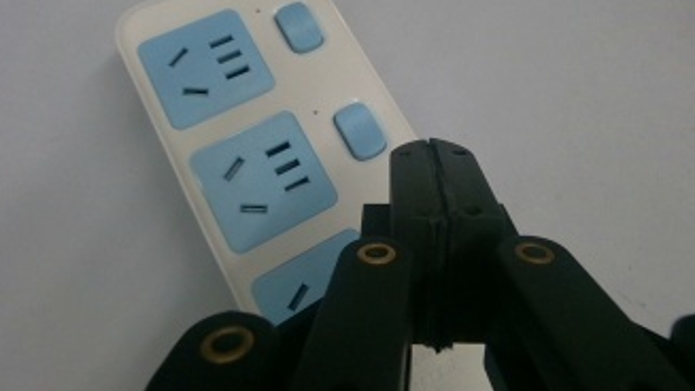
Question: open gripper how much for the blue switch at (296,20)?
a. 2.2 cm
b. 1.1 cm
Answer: b. 1.1 cm

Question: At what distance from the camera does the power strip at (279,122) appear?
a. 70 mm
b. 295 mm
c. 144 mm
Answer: c. 144 mm

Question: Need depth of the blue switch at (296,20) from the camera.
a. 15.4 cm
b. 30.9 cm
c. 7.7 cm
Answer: a. 15.4 cm

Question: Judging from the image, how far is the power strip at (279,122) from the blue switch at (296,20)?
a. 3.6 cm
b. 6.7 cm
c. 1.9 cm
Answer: a. 3.6 cm

